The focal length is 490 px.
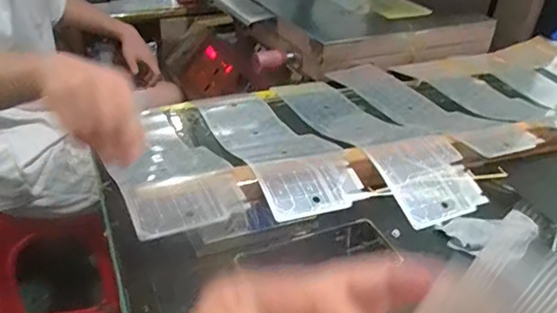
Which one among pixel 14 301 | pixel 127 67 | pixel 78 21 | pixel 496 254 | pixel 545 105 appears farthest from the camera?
pixel 127 67

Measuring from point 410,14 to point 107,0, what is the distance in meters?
1.255

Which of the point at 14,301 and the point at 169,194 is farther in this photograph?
the point at 14,301

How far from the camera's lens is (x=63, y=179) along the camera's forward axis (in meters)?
1.089

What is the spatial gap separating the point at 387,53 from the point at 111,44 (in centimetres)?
112.3

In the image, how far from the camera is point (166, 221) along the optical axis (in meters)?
0.506

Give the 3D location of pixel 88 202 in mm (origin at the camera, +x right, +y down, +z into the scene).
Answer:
(-433, 105, 1119)

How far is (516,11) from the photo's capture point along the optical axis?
1.284 meters

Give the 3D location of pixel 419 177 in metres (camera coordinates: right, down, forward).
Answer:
(0.181, 0.027, 0.634)

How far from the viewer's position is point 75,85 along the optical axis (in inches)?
19.80

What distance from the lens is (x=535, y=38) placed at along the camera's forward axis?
126.2 centimetres

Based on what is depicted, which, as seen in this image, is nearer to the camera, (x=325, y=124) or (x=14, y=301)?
(x=325, y=124)

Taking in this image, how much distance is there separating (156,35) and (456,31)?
1163 mm

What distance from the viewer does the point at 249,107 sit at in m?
0.824

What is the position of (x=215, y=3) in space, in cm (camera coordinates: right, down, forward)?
(-20.0, -48.6, 156.4)

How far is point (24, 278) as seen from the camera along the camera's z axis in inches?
56.57

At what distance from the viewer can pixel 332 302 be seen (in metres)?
0.193

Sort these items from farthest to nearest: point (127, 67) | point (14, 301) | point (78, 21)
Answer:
point (127, 67) > point (78, 21) > point (14, 301)

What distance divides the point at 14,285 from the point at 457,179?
4.433ft

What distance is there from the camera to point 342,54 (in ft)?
3.296

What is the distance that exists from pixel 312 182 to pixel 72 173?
703 mm

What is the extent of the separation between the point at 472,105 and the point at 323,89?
26.8 cm

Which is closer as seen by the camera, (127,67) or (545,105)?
(545,105)
